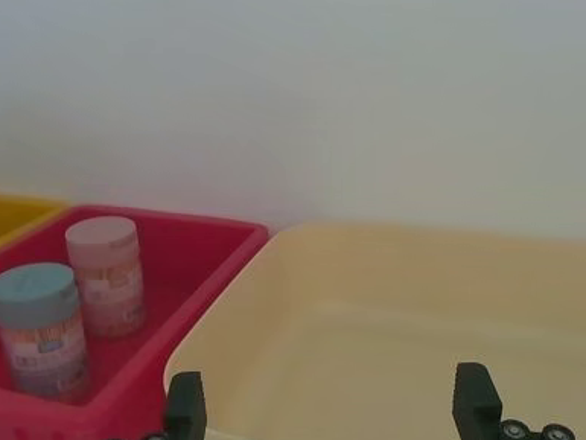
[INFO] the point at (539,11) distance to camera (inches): 15
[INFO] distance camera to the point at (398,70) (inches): 16
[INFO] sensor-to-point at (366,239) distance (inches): 18
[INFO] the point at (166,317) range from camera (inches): 18
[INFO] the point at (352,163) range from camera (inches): 18
